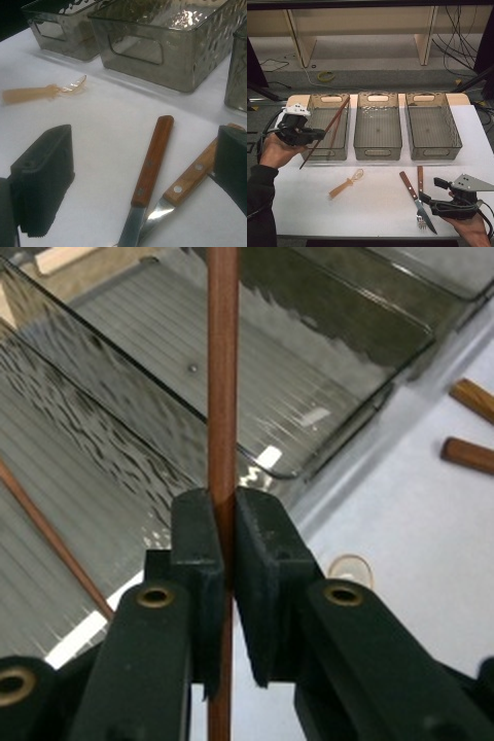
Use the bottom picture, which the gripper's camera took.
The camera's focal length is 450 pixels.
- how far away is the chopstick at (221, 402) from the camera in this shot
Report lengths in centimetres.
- 9 centimeters
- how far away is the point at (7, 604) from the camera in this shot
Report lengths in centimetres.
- 24 centimeters
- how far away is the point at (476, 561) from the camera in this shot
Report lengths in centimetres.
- 30 centimeters
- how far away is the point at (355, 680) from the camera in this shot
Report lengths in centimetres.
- 6 centimeters
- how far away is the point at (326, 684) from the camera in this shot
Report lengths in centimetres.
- 7 centimeters
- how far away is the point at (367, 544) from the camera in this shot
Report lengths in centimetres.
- 30 centimeters
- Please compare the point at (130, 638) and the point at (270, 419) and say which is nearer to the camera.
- the point at (130, 638)
